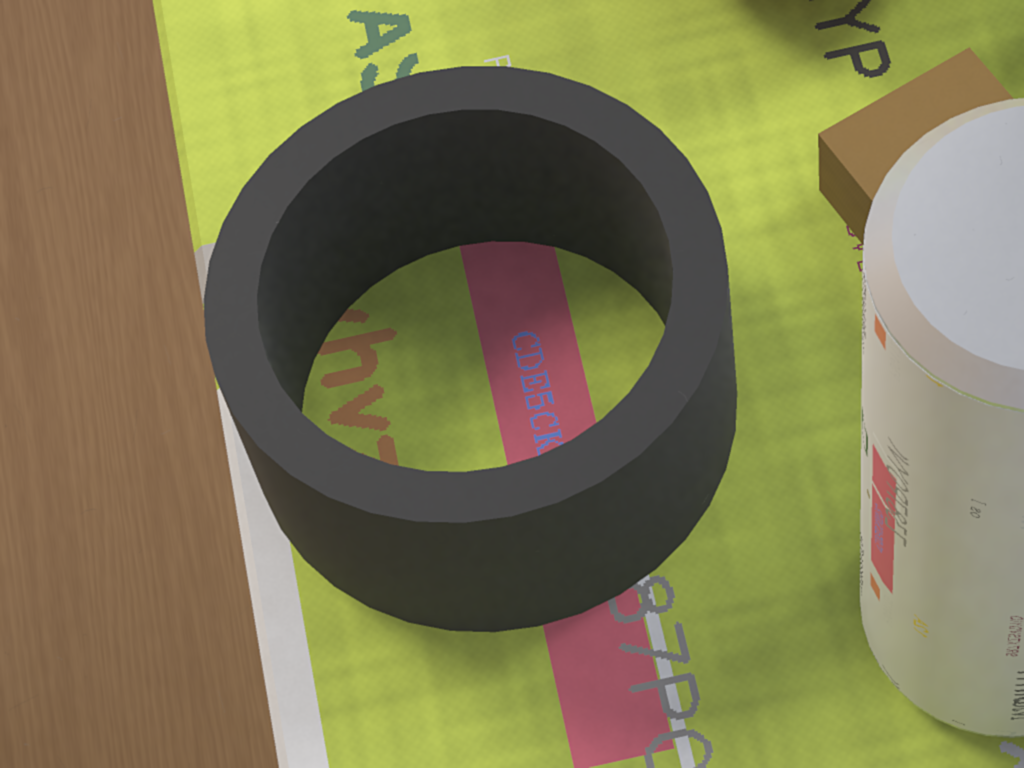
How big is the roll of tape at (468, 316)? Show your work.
True size: about 10.6 cm
Edges: (433, 70), (513, 629)
Size in pixels = sqrt((513 - 433)^2 + (629 - 70)^2) = 565 px
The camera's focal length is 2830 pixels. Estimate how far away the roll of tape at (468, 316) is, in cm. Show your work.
Distance from the camera = focal length * true size / size in pixels = 2830 * 10.6 / 565 = 53.1 cm
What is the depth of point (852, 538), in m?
0.533
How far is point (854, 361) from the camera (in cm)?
55.0
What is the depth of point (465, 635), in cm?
53.2
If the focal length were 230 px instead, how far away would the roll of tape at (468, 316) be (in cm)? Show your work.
Distance from the camera = focal length * true size / size in pixels = 230 * 10.6 / 565 = 4.3 cm
